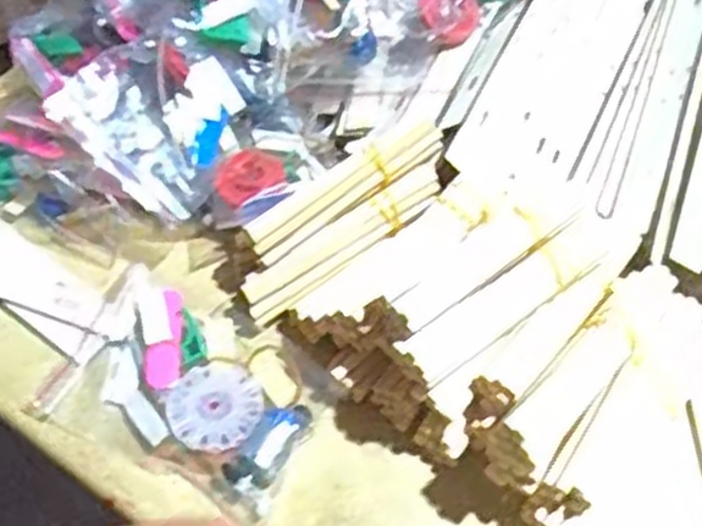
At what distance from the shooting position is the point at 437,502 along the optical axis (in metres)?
0.365

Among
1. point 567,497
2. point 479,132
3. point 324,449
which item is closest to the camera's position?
point 567,497

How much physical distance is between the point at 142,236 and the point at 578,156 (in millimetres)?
215

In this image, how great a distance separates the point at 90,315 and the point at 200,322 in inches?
2.05

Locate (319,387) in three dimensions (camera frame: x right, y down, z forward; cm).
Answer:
(-1.4, 5.4, 38.6)

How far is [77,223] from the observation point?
1.417ft

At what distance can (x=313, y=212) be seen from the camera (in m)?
0.399

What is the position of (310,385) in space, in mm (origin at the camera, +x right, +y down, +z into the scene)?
(-18, 53, 387)

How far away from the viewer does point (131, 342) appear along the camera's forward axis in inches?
15.53

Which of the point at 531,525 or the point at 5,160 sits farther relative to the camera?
the point at 5,160

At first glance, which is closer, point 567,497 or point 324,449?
point 567,497

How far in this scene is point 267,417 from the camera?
36.7 cm

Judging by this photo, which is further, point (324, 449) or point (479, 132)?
point (479, 132)

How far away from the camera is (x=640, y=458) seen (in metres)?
0.360

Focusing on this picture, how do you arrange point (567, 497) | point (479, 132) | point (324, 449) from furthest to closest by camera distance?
point (479, 132) → point (324, 449) → point (567, 497)

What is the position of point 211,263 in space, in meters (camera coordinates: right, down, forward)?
(-0.067, 0.000, 0.427)

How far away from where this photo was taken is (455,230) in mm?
378

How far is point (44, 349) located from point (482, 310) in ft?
0.636

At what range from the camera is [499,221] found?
37.0 cm

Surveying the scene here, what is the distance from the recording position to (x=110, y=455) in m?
0.368

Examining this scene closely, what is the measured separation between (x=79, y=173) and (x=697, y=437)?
11.83 inches

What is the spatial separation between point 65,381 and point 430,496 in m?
0.165

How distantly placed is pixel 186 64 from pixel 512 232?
0.172 m
